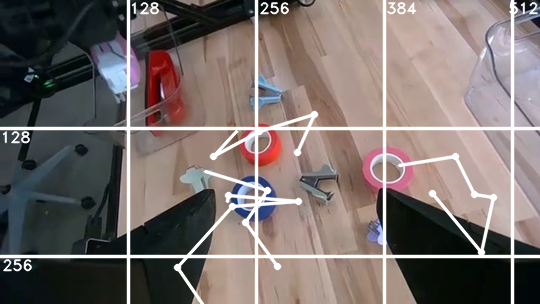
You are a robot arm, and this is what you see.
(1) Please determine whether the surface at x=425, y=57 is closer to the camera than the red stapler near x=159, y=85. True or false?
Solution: true
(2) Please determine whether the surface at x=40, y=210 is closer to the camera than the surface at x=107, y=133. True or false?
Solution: false
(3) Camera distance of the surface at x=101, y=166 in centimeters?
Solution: 156.6 centimetres
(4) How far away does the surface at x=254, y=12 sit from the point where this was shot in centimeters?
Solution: 57.6 centimetres
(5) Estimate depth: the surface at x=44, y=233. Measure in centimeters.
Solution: 146.2 centimetres
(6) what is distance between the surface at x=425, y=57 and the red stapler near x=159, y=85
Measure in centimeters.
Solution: 47.5 centimetres
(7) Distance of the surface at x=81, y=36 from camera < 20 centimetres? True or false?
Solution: false
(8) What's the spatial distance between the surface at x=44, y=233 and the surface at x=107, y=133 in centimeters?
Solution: 145.6 centimetres
